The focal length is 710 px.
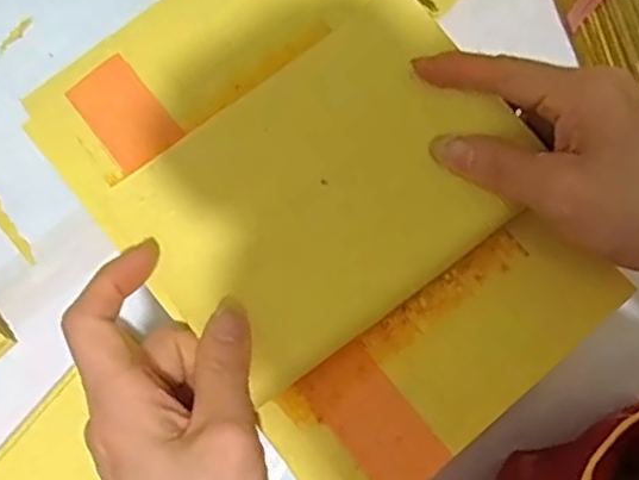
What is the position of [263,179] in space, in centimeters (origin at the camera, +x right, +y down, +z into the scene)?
(-2.4, -2.6, 30.8)

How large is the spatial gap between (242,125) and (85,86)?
76 mm

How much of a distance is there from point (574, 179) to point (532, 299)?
0.063 metres

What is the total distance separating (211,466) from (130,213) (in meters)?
0.118

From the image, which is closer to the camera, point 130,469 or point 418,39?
point 130,469

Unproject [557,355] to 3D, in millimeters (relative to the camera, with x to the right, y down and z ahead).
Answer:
(101, 49, 298)

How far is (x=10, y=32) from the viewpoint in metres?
0.509

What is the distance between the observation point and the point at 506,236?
0.302 meters

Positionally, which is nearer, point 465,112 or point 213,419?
point 213,419

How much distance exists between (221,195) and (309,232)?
0.041m

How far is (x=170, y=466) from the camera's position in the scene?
23.2 cm

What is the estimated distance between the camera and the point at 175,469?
0.761 feet

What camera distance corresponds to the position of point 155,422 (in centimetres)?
23.7

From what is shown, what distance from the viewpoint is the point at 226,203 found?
305 millimetres

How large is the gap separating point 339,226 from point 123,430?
124 mm

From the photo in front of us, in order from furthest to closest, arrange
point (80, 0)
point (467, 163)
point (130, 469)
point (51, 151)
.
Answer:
point (80, 0) > point (51, 151) > point (467, 163) > point (130, 469)

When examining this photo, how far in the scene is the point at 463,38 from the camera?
0.542 m

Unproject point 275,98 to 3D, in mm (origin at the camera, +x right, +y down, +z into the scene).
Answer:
(-19, -62, 308)

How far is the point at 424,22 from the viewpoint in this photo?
0.967 feet

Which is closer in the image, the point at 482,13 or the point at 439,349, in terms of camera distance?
the point at 439,349

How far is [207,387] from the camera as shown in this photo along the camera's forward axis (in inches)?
9.92

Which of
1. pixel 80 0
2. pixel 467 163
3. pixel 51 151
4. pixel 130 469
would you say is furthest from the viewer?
pixel 80 0

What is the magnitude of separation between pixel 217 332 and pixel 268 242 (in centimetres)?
5.3
